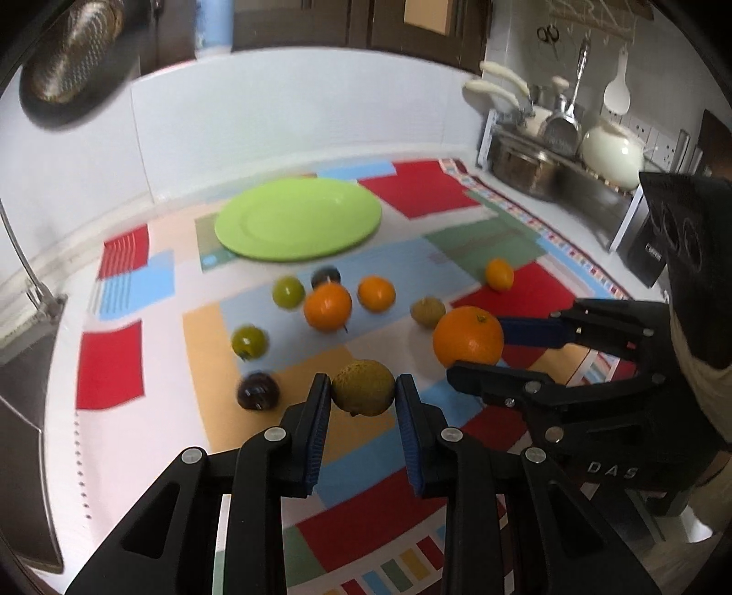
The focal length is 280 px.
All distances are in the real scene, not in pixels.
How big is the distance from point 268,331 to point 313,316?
0.156ft

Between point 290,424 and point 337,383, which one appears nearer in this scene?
point 290,424

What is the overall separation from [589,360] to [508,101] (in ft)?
1.86

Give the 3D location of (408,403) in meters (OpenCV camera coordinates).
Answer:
(0.017, 0.035, 0.100)

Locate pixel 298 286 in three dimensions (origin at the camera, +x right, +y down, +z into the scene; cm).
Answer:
(-5.6, -2.1, 24.1)

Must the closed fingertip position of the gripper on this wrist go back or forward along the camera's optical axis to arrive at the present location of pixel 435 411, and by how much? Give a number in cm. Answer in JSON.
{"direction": "back", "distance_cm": 3.5}

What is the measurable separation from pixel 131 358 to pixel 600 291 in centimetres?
58.7

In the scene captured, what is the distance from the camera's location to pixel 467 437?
7.6 cm

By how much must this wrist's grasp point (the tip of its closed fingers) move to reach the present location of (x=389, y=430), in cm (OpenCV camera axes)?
(1.8, 4.7, 4.8)

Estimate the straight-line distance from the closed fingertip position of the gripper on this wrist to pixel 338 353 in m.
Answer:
0.09

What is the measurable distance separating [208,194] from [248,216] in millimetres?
99

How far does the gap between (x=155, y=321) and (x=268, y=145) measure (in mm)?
315

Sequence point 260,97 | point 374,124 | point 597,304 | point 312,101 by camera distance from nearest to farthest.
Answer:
point 597,304, point 260,97, point 312,101, point 374,124

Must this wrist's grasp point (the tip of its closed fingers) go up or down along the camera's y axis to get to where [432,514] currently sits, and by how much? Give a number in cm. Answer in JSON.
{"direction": "down", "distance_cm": 9.3}

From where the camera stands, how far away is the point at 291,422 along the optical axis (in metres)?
0.09

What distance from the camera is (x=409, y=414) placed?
93mm

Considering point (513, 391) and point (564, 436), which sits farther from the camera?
point (513, 391)

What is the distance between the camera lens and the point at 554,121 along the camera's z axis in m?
0.39

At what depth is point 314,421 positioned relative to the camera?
90 millimetres

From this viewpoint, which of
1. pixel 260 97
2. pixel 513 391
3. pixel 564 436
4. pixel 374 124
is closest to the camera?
pixel 564 436

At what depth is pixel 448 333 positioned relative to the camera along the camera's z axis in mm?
147

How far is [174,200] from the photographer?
0.33 m

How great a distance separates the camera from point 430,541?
126 millimetres

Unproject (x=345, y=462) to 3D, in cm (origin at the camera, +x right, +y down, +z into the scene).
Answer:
(-1.1, 9.8, 16.2)

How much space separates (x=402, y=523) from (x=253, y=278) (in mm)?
255

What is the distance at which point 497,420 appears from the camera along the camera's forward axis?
0.607 ft

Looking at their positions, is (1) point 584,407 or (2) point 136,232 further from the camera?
(2) point 136,232
